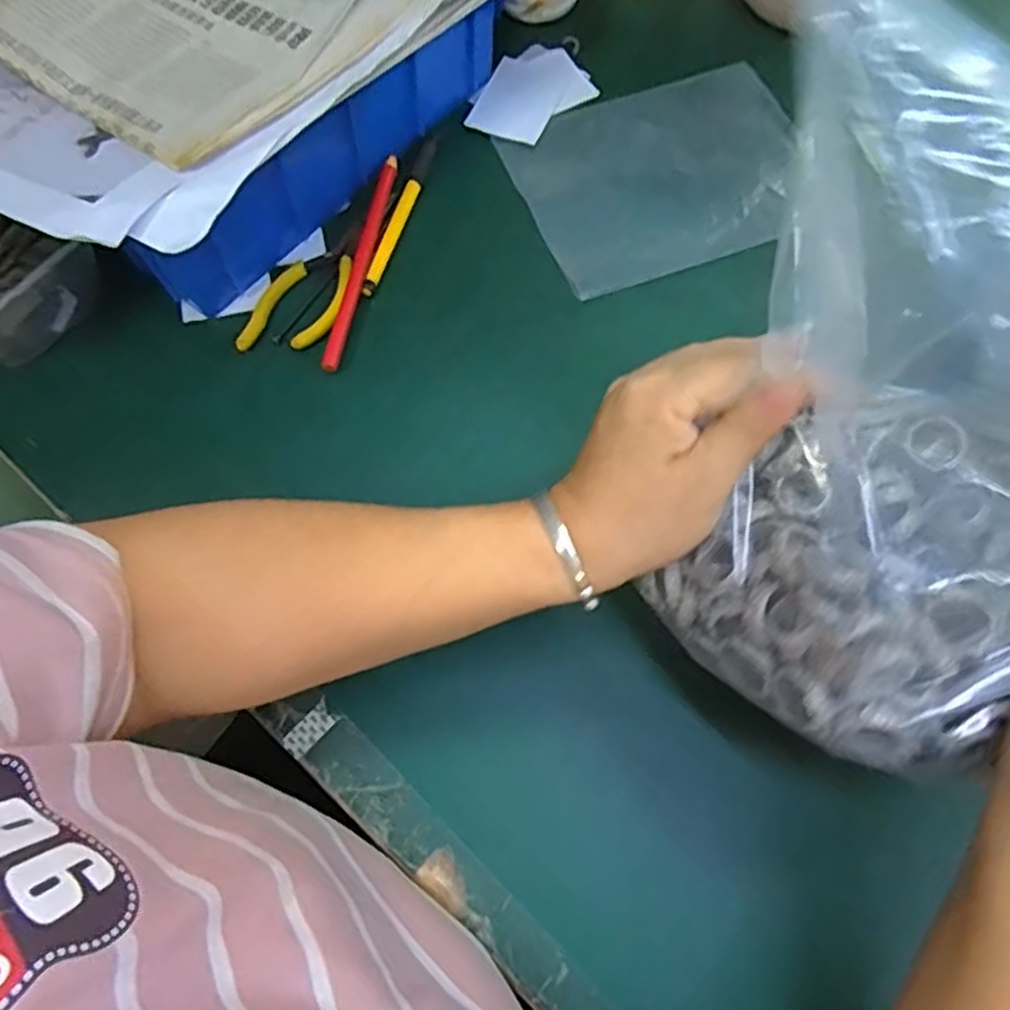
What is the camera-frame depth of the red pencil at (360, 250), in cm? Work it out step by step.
Edge pixels: (393, 155), (327, 372)
Actual span parallel to the image plane ≈ 13.8 cm
Span in the image = sqrt((393 - 327)^2 + (372 - 155)^2) = 227 px
Focal length ≈ 710 px
Depth = focal length * actual span / span in the image = 710 * 13.8 / 227 = 43.2 cm
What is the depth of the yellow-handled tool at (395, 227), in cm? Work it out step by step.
Edge pixels: (433, 139), (363, 296)
Actual span parallel to the image plane ≈ 10.9 cm
Span in the image = sqrt((433 - 363)^2 + (296 - 139)^2) = 172 px
Depth = focal length * actual span / span in the image = 710 * 10.9 / 172 = 45.0 cm
